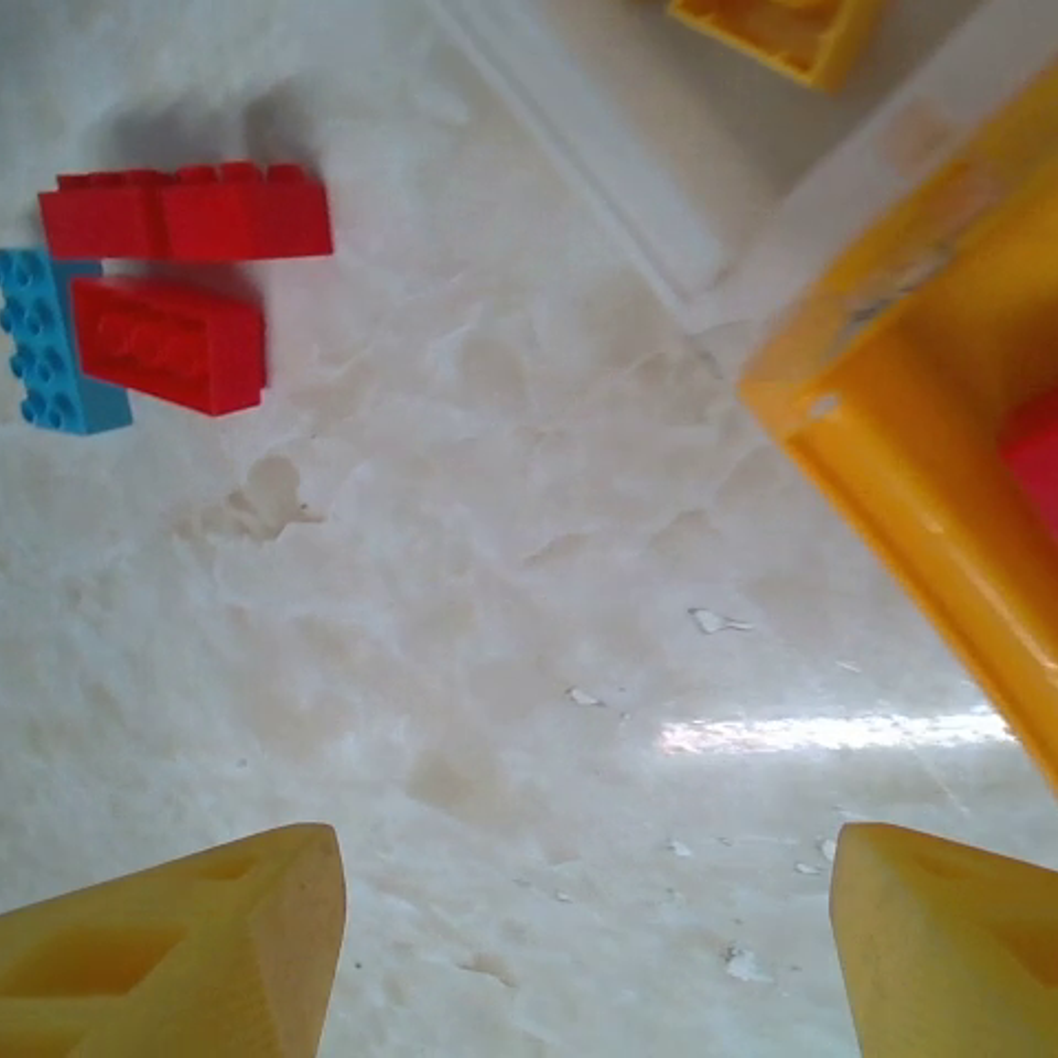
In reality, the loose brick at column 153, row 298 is four centimetres wide.
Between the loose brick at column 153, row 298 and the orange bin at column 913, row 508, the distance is twenty-three centimetres.
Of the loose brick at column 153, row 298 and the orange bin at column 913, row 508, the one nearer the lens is the orange bin.
